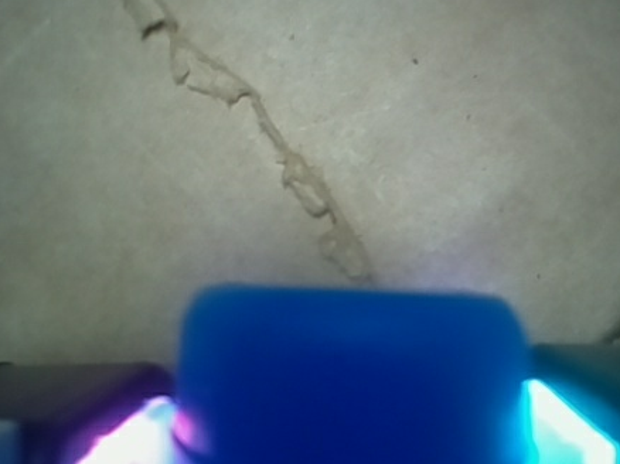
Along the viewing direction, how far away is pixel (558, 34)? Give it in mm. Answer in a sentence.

Pixel (558, 34) sits 64 mm from the camera.

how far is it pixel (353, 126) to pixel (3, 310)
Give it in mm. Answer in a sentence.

The distance separating pixel (353, 126) and pixel (3, 310) is roughly 58 mm.

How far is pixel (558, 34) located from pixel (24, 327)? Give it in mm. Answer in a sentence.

Measured in 3D, the distance from pixel (558, 34) to pixel (24, 327) is 89 mm.

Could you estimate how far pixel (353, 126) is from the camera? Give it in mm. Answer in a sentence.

Pixel (353, 126) lies at roughly 66 mm from the camera.

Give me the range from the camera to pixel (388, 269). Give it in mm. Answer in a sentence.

The photo places pixel (388, 269) at a depth of 65 mm.

